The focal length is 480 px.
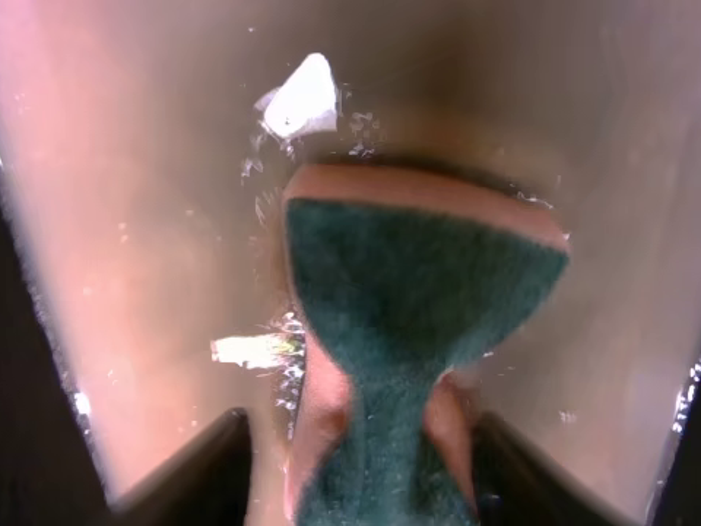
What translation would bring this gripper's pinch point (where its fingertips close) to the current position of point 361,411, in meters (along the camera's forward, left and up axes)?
(0.005, -0.001, 0.003)

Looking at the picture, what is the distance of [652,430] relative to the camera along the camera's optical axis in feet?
0.425

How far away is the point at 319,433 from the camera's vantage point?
107 mm

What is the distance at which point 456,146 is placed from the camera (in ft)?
0.335

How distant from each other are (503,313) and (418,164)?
38mm

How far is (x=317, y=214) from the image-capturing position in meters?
0.084

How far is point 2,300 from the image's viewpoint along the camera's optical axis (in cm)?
11.6

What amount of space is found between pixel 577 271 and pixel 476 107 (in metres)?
0.046

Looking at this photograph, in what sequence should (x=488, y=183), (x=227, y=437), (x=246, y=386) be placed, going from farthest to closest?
(x=246, y=386)
(x=488, y=183)
(x=227, y=437)

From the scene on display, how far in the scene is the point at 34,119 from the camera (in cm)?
10.6

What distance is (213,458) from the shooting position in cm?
7.2

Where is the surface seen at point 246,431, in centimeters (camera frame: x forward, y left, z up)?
(9.5, 2.1, -3.4)

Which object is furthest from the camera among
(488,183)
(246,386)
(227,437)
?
(246,386)

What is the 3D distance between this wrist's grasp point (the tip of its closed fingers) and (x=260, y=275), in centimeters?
4.6

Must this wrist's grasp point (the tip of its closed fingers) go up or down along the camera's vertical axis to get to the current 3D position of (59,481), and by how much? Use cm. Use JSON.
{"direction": "down", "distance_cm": 2.8}

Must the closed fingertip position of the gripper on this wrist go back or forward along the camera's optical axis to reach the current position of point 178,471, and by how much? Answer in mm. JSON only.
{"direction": "back", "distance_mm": 26}

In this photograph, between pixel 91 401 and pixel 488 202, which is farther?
pixel 91 401

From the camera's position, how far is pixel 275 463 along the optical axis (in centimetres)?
14.6

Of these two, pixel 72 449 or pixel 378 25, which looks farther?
pixel 72 449

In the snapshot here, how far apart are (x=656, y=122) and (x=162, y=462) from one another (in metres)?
0.162

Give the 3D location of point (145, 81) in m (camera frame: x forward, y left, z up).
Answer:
(0.101, 0.044, 0.039)

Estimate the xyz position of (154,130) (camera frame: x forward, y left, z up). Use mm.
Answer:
(105, 43, 29)

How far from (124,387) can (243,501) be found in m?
0.065

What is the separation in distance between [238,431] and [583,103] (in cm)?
9.4

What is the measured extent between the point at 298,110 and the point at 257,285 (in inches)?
1.74

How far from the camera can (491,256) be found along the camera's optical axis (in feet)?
0.272

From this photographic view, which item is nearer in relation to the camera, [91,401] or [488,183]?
[488,183]
